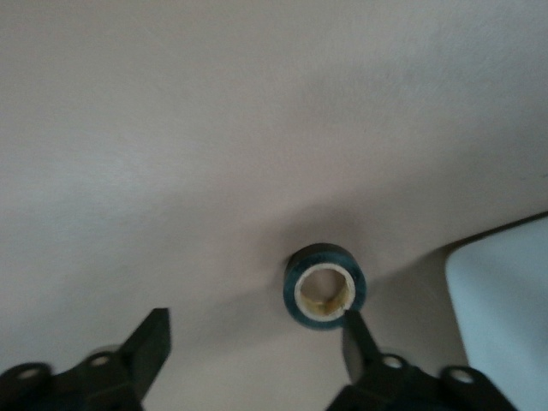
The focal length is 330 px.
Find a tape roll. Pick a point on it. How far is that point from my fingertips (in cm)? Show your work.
Where the fingertips would meet: pixel (255, 334), depth ≈ 16.4 cm
Tape roll: pixel (314, 312), depth ≈ 20.7 cm
Ahead = object depth − fingertip depth = 20.7 − 16.4 = 4.3 cm
Right of the fingertips ≈ 3.4 cm
Down from the fingertips ≈ 0.3 cm
Distance = √(ahead² + right² + down²) = √(4.3² + 3.4² + 0.3²) = 5.5 cm
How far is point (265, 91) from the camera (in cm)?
19.2
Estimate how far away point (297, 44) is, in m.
0.19
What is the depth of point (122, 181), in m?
0.21
